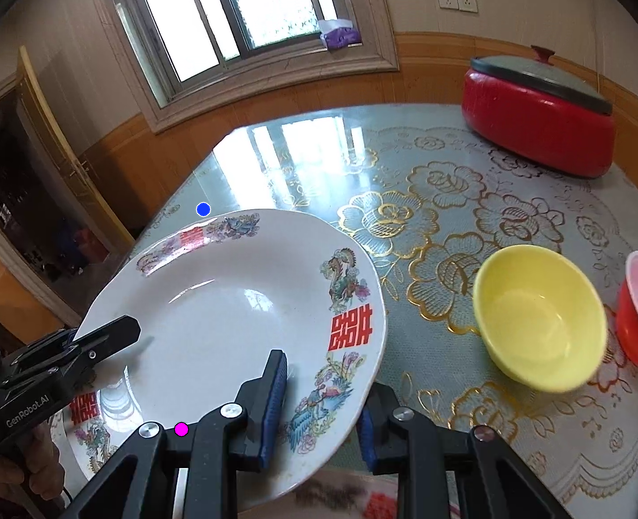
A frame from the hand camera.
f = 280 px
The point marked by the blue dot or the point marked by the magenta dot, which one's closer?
The point marked by the magenta dot, I think.
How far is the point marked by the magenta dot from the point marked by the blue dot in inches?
About 15.9 in apart.
